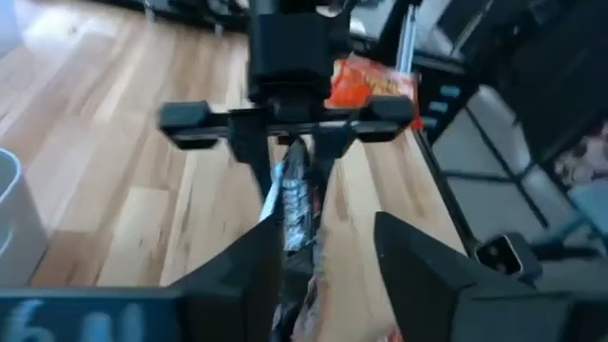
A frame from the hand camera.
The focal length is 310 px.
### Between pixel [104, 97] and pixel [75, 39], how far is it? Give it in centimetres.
About 12.9 cm.

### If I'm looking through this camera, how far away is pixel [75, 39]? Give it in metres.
About 0.408 m.

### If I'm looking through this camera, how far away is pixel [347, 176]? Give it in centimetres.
About 37.8 cm.

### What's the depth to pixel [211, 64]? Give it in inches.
About 17.9 in.

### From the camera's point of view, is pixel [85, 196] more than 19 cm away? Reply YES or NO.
YES.

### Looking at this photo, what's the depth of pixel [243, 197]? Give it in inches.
About 12.5 in.

